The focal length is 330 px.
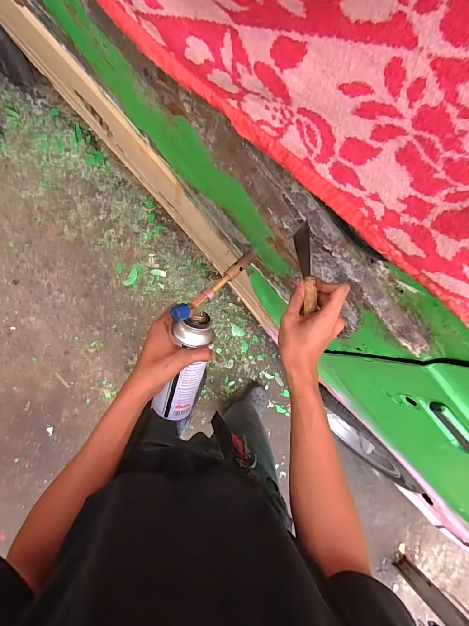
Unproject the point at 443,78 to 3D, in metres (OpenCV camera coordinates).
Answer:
(0.144, -0.163, 0.266)

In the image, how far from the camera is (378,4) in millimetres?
260

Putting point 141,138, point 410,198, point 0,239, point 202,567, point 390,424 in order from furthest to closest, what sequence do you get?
point 390,424 > point 0,239 > point 141,138 > point 410,198 > point 202,567

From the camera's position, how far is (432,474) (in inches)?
57.31

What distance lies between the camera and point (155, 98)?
54.0 centimetres

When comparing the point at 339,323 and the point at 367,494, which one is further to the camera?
the point at 367,494

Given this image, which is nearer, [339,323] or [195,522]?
[195,522]

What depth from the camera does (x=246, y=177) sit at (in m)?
0.50

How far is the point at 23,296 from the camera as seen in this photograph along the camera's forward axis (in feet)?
3.97

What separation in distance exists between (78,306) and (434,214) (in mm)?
1209

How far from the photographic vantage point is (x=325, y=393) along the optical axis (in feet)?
3.41

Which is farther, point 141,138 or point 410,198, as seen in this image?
point 141,138

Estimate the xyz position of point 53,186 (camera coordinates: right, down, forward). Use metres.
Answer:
(-0.699, -0.474, 1.241)

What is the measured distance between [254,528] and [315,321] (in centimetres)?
24.7

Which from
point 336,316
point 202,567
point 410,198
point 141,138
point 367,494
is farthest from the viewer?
point 367,494

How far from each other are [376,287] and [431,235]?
13.5 centimetres

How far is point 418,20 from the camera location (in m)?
0.26

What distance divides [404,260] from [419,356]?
0.18 m

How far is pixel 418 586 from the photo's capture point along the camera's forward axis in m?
1.33

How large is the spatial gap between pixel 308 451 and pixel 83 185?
1.26m

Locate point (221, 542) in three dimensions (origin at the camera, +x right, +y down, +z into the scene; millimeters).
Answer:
(-14, 211, 289)

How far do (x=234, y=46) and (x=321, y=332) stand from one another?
0.33 metres

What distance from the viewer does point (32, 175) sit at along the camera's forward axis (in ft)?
4.05
